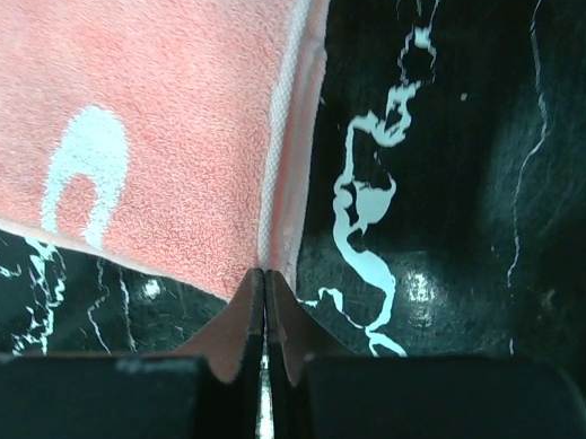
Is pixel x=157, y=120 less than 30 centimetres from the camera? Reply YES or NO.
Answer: YES
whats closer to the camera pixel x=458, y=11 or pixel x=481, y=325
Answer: pixel x=458, y=11
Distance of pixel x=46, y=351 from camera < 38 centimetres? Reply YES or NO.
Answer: YES
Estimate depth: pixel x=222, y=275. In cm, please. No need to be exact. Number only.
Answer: 15
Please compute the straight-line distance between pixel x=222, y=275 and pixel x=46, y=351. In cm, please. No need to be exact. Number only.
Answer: 17
